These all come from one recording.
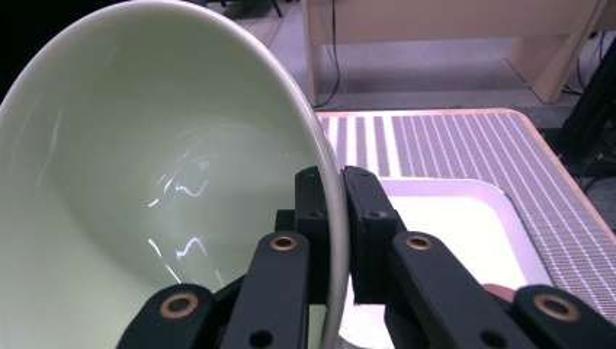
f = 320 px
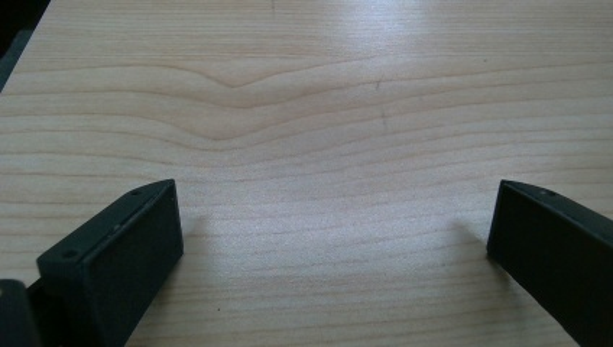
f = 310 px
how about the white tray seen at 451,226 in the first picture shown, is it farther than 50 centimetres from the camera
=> no
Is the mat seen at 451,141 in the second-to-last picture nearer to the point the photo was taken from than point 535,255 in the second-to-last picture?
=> no
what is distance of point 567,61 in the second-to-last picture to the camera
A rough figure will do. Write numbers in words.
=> one hundred forty-two centimetres
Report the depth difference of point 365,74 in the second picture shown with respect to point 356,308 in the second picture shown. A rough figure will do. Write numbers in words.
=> four centimetres
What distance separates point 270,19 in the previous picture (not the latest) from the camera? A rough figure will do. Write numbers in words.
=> two hundred eighty-nine centimetres
